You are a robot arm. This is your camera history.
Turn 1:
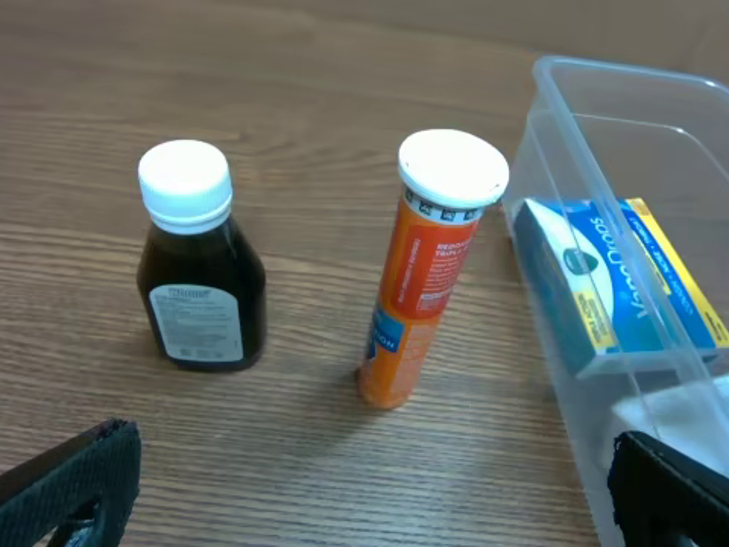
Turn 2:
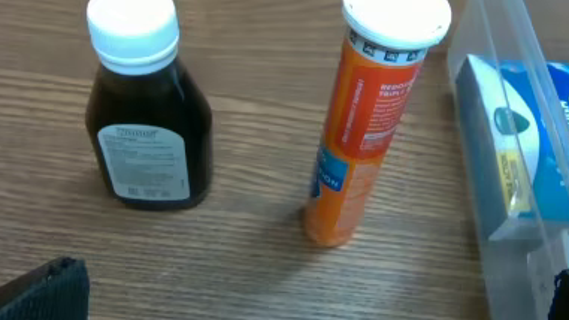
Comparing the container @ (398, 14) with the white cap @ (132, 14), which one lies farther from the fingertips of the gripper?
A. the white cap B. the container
A
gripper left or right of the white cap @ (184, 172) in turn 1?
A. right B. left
A
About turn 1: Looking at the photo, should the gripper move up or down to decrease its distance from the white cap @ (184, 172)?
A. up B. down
A
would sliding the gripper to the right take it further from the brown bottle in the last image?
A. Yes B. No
A
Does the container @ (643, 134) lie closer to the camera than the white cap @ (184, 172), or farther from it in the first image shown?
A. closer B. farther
B
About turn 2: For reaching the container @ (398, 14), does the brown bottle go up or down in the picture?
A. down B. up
B
